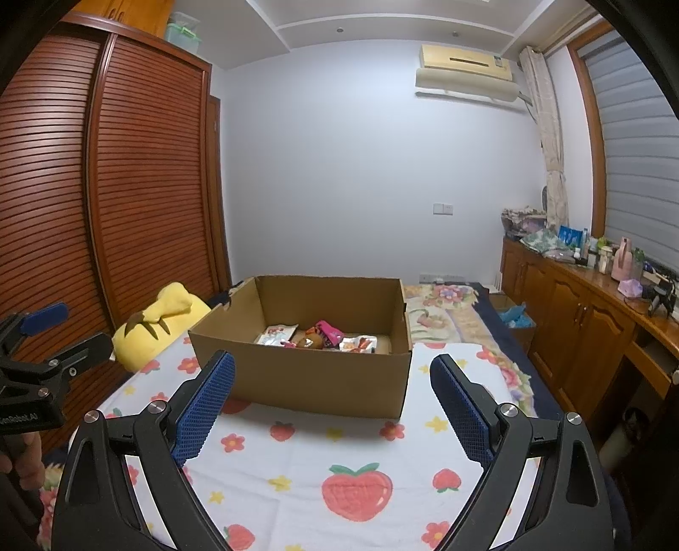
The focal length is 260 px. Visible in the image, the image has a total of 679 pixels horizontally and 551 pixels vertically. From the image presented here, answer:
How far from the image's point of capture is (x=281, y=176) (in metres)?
2.12

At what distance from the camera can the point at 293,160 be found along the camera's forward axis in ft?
6.71

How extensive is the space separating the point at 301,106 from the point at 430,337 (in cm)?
204.1

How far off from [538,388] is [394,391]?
724mm

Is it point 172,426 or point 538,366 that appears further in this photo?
point 538,366

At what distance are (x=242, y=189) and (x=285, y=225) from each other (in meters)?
0.55

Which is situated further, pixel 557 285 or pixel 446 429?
pixel 557 285

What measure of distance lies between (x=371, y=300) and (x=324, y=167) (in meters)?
1.81

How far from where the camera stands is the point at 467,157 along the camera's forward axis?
177.5 centimetres

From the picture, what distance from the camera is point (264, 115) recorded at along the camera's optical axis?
1.94 m

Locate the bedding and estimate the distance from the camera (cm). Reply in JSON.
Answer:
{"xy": [445, 313], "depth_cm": 120.2}

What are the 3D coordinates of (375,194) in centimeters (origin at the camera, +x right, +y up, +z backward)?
(35.3, 70.3, -204.1)

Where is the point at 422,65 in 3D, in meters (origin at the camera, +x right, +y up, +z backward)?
(0.708, 1.703, -1.454)

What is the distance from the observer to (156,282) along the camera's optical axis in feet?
3.10

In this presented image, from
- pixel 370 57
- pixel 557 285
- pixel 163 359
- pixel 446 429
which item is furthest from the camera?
pixel 370 57

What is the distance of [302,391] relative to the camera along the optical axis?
1.077 ft

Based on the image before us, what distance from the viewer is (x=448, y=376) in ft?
0.30

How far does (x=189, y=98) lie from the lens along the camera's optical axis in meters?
0.94
